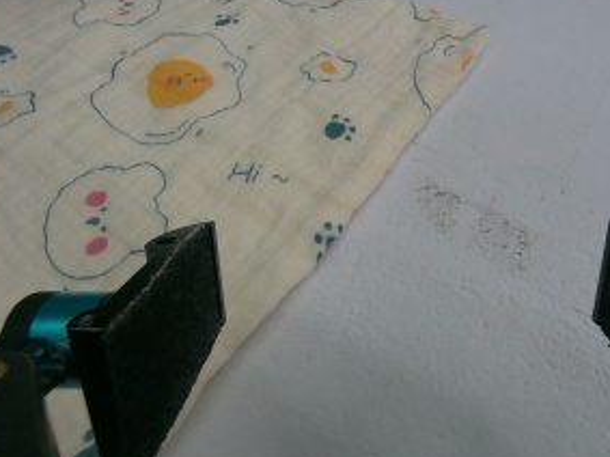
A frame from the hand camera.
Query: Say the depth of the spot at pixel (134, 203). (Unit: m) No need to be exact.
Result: 0.19 m or so.
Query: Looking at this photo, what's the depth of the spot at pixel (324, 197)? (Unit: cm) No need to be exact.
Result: Looks like 19 cm.
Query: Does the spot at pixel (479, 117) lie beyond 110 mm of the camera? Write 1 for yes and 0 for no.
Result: 1
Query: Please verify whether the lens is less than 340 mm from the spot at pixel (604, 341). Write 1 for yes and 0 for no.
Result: 1
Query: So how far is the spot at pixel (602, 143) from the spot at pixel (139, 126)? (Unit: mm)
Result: Straight line: 209 mm.
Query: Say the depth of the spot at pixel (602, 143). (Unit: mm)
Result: I'd say 193 mm.
